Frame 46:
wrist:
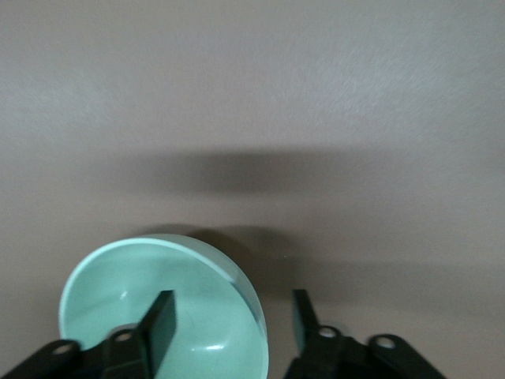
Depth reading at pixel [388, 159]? 19.2 cm.
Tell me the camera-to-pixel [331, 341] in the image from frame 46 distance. 10.7 cm.
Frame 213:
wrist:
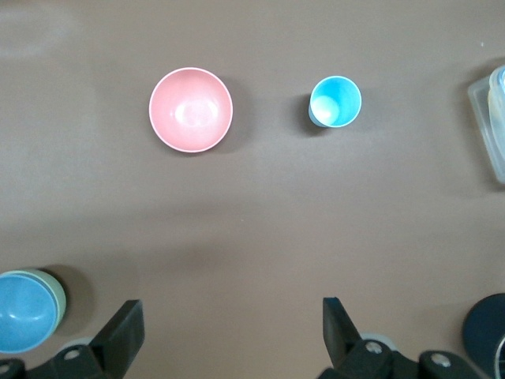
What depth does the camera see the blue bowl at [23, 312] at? 55.0 cm.
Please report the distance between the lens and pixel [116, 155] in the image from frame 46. 22.5 cm.
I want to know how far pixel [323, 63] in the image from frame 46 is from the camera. 18.8 cm.
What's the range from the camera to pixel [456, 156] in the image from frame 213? 54.1 cm.
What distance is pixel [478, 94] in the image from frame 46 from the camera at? 17.6 cm.
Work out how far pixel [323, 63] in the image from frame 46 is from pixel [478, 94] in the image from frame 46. 9.1 cm.
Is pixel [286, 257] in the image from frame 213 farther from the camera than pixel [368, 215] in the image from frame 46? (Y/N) Y.
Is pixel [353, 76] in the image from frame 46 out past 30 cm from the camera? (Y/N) N.
